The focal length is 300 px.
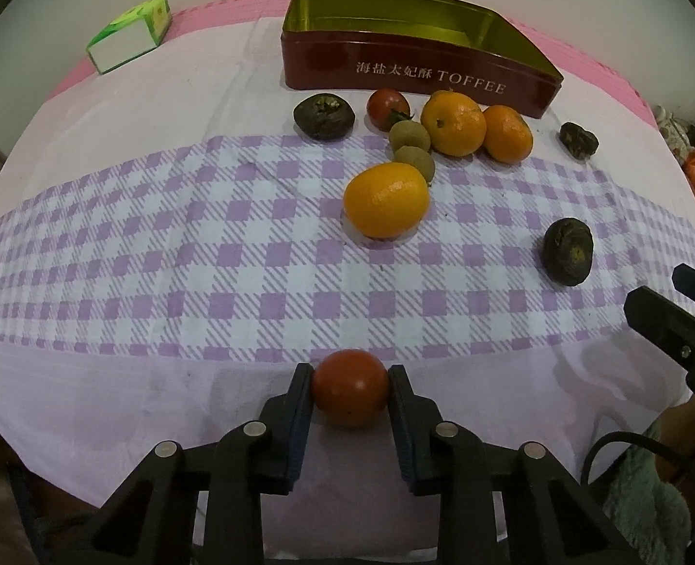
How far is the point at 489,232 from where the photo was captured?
0.15 m

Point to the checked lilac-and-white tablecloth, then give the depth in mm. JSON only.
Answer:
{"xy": [154, 266], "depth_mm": 137}

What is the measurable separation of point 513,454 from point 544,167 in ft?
0.65

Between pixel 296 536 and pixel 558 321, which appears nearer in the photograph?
pixel 296 536

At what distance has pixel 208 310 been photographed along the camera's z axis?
131 mm

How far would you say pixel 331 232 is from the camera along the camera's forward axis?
145mm

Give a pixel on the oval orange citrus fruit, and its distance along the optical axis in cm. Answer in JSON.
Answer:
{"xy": [386, 199], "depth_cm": 12.3}

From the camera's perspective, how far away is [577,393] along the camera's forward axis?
12.2cm

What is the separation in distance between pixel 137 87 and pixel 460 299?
355mm

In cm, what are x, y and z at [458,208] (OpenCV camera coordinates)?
(6.2, -4.2, 15.4)

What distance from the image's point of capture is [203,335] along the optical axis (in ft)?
0.42

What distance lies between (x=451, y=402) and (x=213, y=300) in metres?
0.12

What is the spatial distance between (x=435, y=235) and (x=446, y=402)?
8.3 cm

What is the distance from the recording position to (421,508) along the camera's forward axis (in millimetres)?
103

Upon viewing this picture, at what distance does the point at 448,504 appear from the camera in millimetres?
47

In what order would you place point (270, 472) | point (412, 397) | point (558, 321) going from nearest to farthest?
point (270, 472) → point (412, 397) → point (558, 321)

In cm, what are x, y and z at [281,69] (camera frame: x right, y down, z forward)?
(-5.5, -18.0, 19.8)

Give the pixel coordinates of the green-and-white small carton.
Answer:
(129, 34)

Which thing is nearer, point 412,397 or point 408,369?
point 412,397

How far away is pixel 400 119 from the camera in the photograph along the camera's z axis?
0.15 metres
